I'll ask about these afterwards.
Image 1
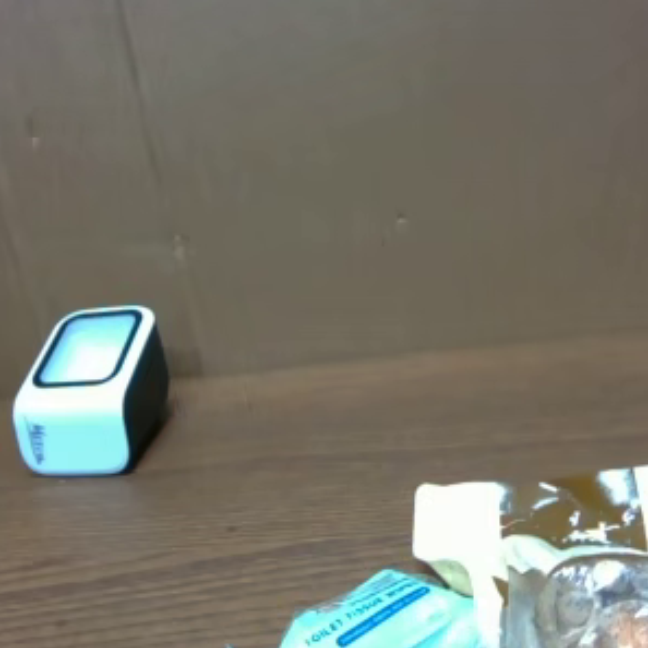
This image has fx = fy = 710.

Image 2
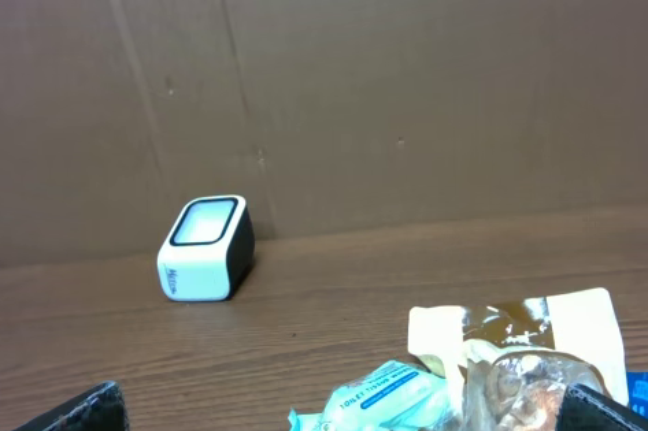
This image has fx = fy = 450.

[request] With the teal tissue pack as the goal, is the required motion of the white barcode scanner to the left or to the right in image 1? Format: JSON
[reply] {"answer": "right"}
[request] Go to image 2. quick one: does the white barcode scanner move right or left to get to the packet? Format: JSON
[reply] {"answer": "right"}
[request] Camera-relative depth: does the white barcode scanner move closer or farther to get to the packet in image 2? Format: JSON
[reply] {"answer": "closer"}
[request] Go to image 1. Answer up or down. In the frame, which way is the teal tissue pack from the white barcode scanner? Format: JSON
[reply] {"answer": "down"}
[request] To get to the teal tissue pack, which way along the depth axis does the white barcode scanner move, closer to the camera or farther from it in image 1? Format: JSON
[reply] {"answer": "closer"}
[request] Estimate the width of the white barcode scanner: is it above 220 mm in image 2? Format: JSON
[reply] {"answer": false}
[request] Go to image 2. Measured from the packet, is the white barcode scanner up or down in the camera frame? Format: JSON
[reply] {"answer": "up"}
